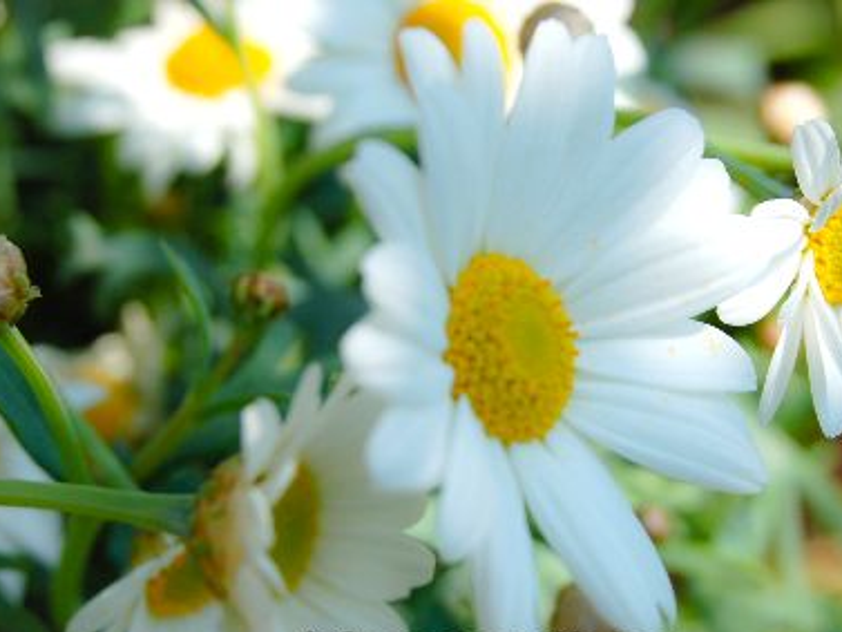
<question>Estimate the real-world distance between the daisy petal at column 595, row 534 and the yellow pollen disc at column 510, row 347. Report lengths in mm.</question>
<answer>14 millimeters</answer>
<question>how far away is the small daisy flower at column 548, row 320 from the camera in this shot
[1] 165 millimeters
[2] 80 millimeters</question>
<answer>1</answer>
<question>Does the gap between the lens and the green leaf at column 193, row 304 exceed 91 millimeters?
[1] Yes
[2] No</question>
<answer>1</answer>
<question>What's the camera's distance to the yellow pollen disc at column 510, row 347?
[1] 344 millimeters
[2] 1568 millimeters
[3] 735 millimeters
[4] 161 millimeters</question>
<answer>4</answer>
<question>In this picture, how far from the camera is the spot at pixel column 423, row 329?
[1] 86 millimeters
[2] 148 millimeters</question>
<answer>2</answer>
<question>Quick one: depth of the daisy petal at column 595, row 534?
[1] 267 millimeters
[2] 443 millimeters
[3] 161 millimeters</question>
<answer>3</answer>
